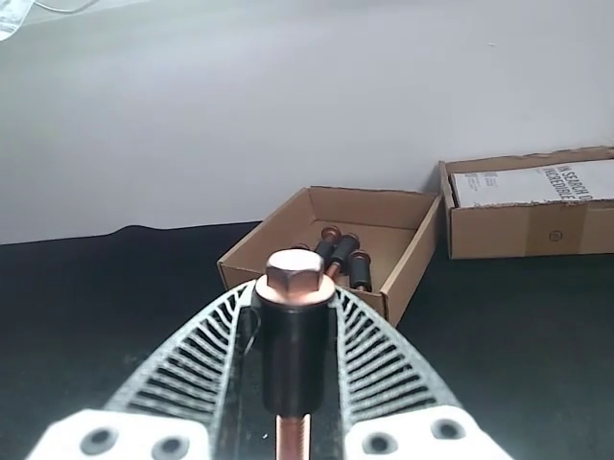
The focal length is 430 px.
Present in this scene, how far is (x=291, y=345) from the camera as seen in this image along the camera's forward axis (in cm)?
12.1

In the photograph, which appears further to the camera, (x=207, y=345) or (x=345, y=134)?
(x=345, y=134)

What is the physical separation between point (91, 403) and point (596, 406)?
0.33 metres

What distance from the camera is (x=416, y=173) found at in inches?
18.62

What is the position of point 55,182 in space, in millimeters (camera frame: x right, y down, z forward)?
(-314, -53, 551)

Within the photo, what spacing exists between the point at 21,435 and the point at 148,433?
31.6 centimetres

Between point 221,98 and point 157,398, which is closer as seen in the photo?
point 157,398

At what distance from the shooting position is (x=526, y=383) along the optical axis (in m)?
0.27

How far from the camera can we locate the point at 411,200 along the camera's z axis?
0.43m

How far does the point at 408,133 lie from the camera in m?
0.46

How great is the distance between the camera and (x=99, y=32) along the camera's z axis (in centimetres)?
45.7

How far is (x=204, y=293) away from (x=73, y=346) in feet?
0.40

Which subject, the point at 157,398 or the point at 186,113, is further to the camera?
the point at 186,113

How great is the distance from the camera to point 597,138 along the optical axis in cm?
42.9

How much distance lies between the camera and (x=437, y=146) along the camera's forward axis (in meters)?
0.46

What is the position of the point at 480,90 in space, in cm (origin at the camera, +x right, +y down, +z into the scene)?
(17.1, -13.1, 42.7)

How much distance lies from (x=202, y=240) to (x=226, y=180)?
78mm

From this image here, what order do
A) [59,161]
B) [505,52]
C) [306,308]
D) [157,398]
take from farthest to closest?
[59,161] > [505,52] > [306,308] > [157,398]

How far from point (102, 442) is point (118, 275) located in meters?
0.45

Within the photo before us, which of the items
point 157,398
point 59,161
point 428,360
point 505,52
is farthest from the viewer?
point 59,161

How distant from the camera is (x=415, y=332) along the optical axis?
12.70 inches

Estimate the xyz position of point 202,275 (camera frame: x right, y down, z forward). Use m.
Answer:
(-0.105, 0.053, 0.450)

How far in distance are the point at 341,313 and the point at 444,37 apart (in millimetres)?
373
